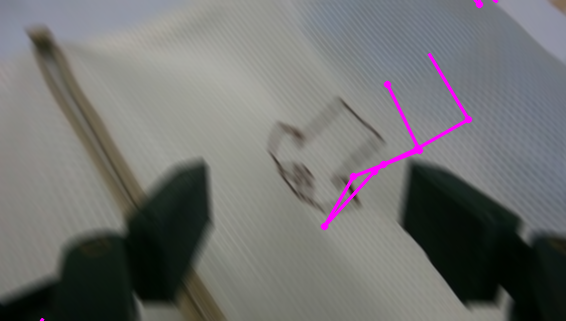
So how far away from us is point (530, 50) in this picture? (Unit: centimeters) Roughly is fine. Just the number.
18
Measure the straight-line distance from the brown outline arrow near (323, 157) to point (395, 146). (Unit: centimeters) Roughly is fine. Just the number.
5
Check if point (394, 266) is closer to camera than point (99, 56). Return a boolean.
True
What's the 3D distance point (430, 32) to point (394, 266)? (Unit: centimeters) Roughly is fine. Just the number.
14
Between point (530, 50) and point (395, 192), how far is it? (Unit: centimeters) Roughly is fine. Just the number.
13
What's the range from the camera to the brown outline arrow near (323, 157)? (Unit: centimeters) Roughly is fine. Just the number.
17
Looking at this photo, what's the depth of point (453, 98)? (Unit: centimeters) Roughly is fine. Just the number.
18
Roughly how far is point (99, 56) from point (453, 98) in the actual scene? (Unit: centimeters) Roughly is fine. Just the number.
22
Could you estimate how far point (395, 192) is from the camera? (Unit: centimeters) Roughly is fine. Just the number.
17
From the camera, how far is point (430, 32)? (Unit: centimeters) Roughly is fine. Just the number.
18
